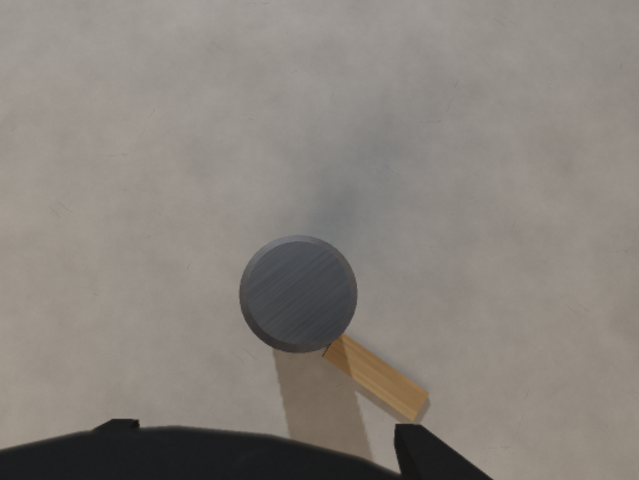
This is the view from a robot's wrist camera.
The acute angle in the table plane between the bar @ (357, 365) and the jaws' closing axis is 34°.
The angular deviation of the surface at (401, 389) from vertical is 90°.
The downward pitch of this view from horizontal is 75°.
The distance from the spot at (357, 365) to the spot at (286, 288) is 0.143m.
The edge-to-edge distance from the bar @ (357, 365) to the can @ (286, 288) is 0.008m.
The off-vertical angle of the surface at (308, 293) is 90°.
